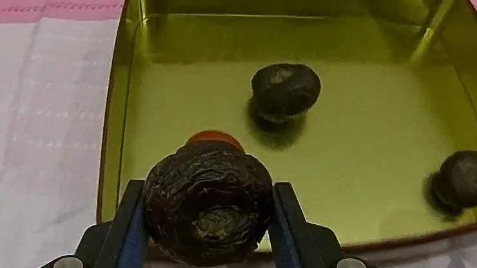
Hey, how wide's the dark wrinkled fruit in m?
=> 0.036 m
